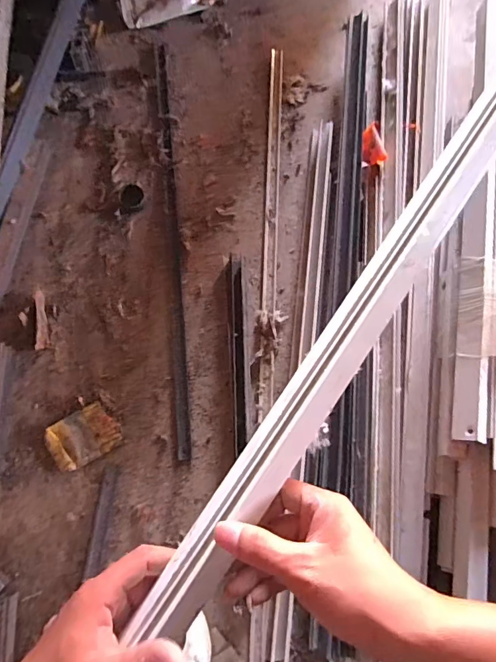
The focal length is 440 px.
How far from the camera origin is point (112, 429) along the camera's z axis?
1.933 ft

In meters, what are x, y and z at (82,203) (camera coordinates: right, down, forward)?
(-0.254, -0.194, 0.691)

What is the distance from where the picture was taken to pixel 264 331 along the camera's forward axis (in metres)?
0.636

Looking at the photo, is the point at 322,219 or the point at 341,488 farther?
the point at 322,219

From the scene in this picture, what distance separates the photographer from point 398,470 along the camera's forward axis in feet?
1.833

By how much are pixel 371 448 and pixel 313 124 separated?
537 millimetres

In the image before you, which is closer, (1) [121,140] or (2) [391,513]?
(2) [391,513]

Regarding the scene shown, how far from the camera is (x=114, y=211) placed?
0.686 m

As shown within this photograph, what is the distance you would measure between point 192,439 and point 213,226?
1.060ft

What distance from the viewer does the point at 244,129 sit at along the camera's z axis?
2.472ft

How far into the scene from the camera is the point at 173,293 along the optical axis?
65.8 centimetres

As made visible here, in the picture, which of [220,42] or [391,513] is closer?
[391,513]

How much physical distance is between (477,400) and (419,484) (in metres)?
0.137

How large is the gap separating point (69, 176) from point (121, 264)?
0.586 feet

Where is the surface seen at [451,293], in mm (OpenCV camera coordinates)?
(254, -45, 558)

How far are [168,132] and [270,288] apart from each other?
1.023 feet

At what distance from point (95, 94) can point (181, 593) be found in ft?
2.495

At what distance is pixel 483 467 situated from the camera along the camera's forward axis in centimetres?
50.4

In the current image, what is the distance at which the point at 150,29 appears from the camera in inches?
31.78

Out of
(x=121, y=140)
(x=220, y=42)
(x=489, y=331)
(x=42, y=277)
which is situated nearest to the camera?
(x=489, y=331)

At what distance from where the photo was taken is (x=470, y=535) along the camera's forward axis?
19.48 inches

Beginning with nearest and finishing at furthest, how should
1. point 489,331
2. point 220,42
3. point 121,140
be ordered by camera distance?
point 489,331
point 121,140
point 220,42

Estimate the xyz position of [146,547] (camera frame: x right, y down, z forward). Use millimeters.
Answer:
(-76, 163, 323)
